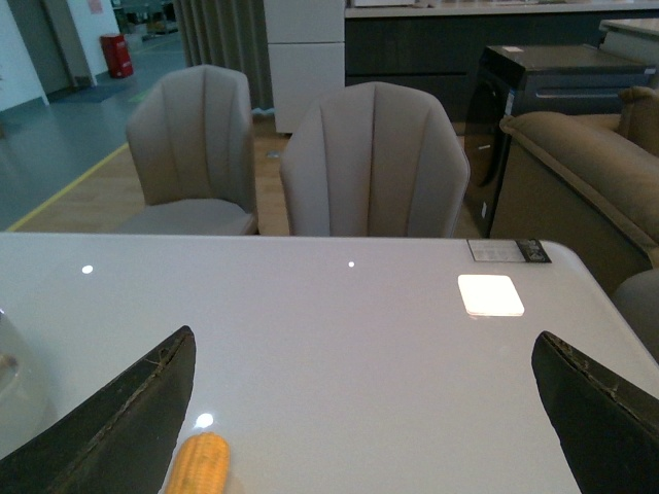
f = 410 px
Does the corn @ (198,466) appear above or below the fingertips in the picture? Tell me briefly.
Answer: The corn @ (198,466) appears below the fingertips in the picture.
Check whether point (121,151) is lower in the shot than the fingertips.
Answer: No.
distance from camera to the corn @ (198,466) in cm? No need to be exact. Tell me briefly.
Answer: It's roughly 37 centimetres from the lens.
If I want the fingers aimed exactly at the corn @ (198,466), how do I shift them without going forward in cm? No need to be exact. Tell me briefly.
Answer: I'd say 13 centimetres left and 29 centimetres down.
